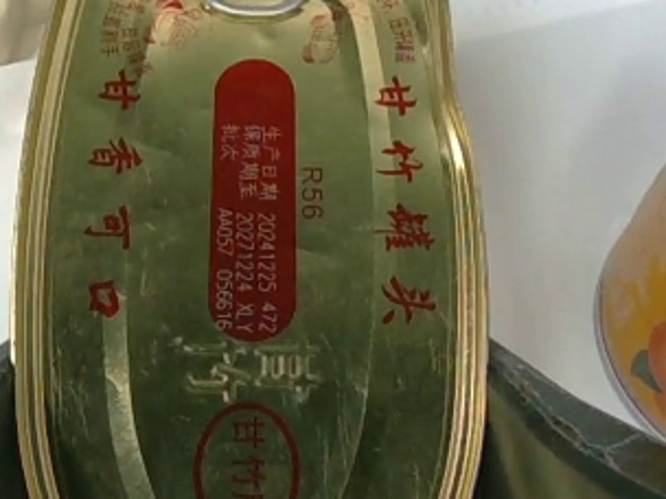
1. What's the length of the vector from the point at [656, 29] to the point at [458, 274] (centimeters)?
Straight line: 10.9 cm.
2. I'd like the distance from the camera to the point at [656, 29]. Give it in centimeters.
It's about 20.6 cm away.
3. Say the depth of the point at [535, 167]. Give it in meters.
Estimated at 0.191 m.
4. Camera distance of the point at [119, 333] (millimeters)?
Roughly 123 mm from the viewpoint.
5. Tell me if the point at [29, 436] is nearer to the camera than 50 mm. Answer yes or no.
No.
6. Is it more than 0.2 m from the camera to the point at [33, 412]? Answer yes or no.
No.
